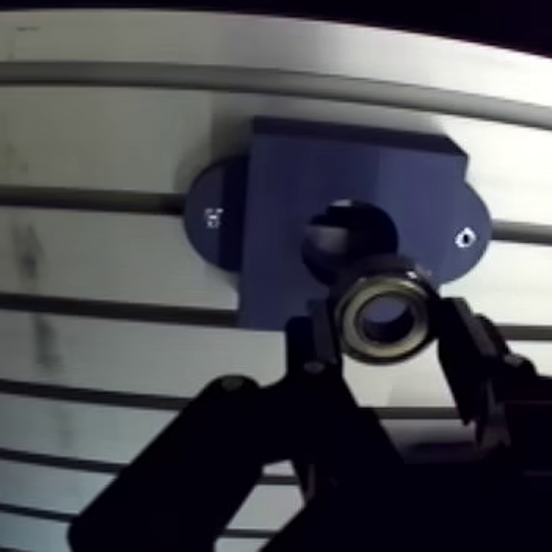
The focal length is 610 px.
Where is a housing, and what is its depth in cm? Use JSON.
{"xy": [295, 182], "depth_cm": 20.1}
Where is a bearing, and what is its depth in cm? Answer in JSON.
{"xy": [384, 315], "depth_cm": 18.2}
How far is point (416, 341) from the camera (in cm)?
17.9
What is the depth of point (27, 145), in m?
0.21
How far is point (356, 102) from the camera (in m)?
0.21
